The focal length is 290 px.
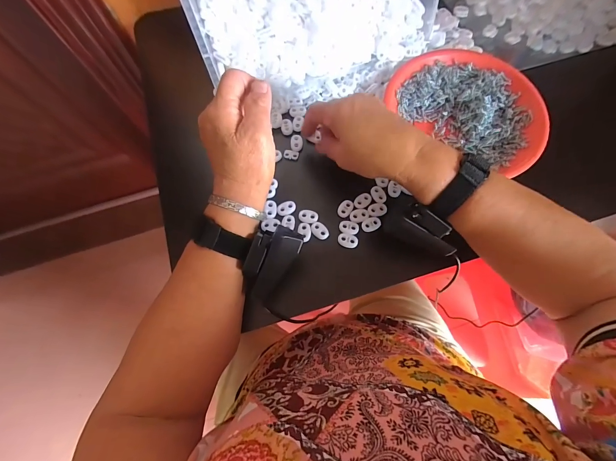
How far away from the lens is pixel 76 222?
122.4 centimetres

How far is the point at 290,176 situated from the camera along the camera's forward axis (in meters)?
0.358

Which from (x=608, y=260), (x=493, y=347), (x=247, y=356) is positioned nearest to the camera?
(x=608, y=260)

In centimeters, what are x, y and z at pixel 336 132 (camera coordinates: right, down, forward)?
(2.8, -9.6, 28.1)

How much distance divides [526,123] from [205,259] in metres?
0.408

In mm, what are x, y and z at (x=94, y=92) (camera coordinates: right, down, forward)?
(-583, -377, 781)

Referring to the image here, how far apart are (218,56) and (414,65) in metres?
0.249

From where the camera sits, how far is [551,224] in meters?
0.235

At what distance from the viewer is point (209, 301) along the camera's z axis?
0.830ft

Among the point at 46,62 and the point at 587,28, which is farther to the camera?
the point at 46,62

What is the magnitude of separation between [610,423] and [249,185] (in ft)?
0.942

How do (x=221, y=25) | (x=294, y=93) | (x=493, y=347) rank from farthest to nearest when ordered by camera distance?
(x=493, y=347), (x=294, y=93), (x=221, y=25)

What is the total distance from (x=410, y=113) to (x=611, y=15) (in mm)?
356

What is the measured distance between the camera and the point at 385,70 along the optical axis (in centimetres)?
38.5

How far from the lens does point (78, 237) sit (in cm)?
127.0

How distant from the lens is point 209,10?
329 mm

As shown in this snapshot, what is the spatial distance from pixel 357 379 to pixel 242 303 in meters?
0.130

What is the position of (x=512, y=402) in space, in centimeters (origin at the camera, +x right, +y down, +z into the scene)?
(17.2, 14.5, 24.1)

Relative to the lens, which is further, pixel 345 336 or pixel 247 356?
pixel 247 356

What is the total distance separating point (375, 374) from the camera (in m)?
0.260

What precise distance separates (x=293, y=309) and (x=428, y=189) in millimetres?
192

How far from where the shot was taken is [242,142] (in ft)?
0.767
